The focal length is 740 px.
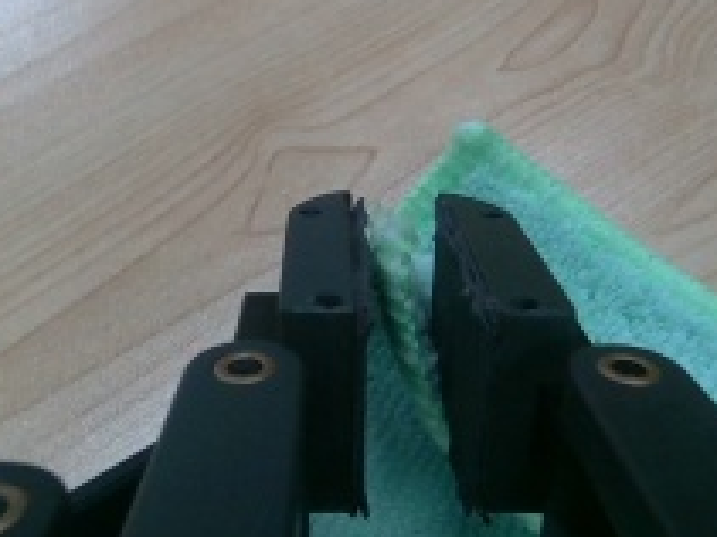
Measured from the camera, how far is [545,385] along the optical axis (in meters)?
0.082

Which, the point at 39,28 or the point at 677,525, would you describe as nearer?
the point at 677,525

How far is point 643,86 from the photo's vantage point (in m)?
0.164

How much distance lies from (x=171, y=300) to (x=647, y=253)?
88mm

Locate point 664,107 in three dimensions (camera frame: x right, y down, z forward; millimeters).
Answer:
(67, -35, 162)

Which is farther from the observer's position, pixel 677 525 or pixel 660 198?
pixel 660 198

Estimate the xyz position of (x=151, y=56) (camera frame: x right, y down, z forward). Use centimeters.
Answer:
(-4.3, -4.4, 15.4)

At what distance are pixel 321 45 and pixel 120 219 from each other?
0.059m

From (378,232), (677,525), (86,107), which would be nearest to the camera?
(677,525)

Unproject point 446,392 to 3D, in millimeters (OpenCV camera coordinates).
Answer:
(12, 16, 98)

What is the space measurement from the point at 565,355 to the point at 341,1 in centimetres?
11.4

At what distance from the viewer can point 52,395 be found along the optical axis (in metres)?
0.118

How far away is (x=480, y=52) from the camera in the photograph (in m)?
0.164

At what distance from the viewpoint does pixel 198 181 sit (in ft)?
0.459

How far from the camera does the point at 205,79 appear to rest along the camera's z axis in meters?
0.152

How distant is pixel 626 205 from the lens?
14.8 centimetres

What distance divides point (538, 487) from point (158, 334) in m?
0.069

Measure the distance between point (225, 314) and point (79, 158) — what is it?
0.044m

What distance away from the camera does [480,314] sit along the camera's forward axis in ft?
0.275

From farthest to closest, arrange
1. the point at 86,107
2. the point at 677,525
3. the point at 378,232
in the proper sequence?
1. the point at 86,107
2. the point at 378,232
3. the point at 677,525

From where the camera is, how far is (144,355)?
0.123m

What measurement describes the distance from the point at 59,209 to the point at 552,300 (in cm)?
9.3
